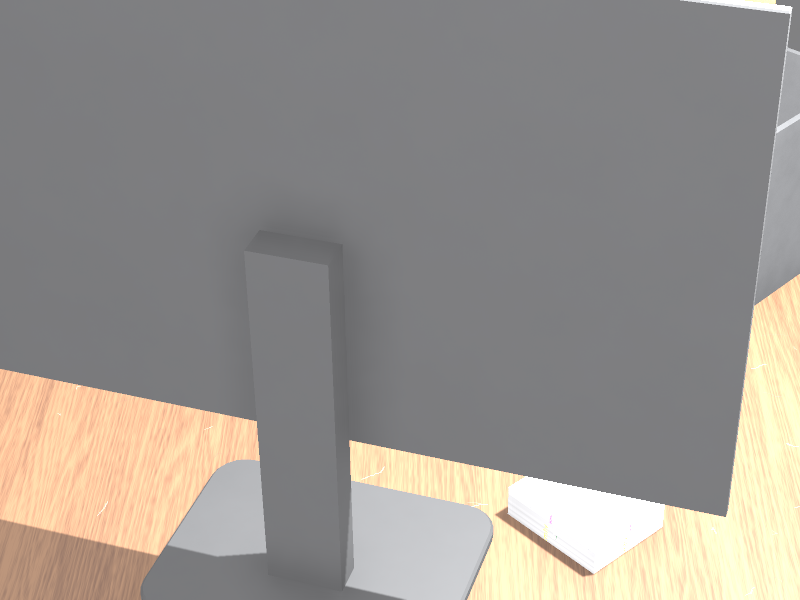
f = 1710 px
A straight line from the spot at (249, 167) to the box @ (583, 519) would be 1.2 feet long.
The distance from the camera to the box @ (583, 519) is 4.0 feet.
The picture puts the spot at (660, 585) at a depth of 3.9 feet.
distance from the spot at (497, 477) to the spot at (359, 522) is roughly 0.4 feet
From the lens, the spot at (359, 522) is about 4.1 feet away.
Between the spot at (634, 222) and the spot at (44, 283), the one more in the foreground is the spot at (634, 222).
